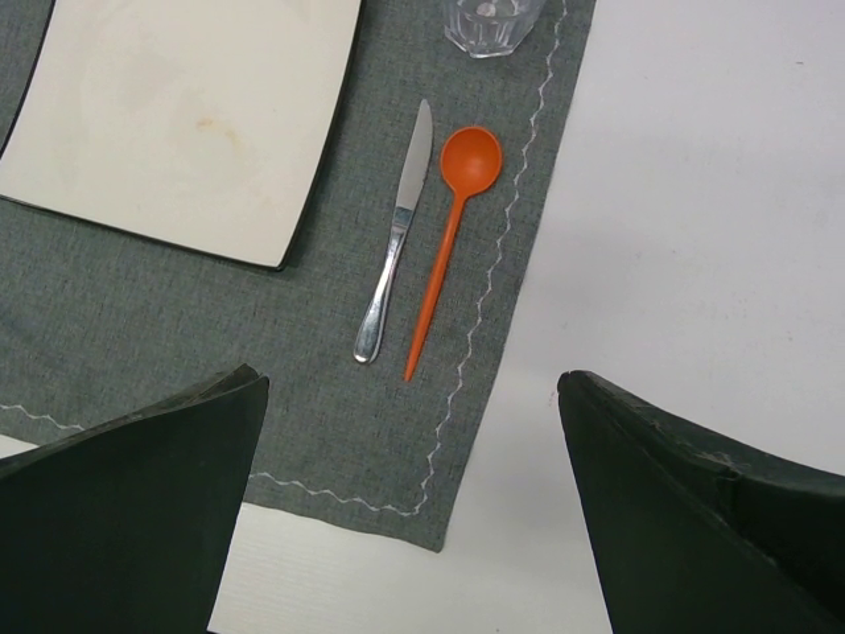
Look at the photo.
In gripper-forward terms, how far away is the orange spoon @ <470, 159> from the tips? 22.4 cm
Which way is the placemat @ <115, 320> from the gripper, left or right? Left
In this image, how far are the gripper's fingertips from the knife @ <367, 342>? 20.8 cm
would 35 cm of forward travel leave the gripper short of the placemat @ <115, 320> No
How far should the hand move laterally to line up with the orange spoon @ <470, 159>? Right 3.7 cm
